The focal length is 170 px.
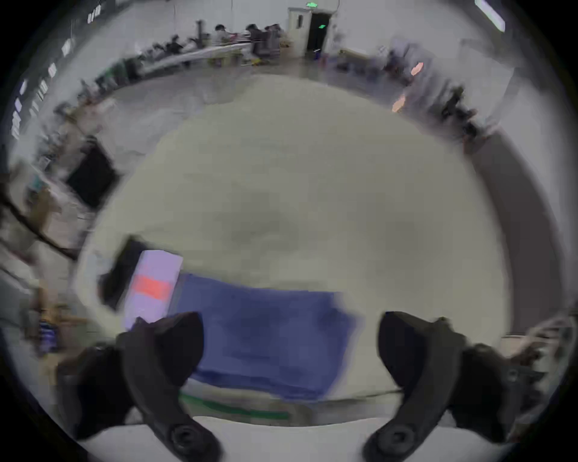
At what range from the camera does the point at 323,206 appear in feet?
1.26

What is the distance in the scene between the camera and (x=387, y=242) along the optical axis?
0.37m

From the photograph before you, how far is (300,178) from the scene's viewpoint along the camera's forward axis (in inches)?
16.16

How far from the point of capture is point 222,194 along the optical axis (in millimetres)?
360

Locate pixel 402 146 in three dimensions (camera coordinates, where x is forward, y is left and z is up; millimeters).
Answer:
(608, -513, 389)

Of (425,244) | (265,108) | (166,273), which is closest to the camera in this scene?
(166,273)

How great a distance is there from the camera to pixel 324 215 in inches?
14.71

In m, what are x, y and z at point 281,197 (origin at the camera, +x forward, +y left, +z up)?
(0.377, 0.018, 0.076)

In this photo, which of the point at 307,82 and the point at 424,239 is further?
the point at 307,82

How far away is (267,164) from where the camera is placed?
1.366ft

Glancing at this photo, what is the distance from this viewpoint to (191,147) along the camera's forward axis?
0.42 meters

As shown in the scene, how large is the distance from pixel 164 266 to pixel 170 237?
0.208ft

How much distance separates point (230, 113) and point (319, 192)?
0.48 m

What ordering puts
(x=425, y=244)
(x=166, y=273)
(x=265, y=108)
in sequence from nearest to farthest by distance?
(x=166, y=273) → (x=425, y=244) → (x=265, y=108)

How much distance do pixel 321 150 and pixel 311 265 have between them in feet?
1.14

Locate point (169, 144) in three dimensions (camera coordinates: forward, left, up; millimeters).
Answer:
(420, 387, 282)

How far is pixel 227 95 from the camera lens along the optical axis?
24.31 inches

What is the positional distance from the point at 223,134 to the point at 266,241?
1.272ft

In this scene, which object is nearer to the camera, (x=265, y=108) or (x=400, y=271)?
(x=400, y=271)

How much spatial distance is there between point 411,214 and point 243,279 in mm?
487

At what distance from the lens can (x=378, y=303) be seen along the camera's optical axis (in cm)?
30.8

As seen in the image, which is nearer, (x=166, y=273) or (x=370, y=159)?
(x=166, y=273)

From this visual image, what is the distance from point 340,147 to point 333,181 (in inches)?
6.71
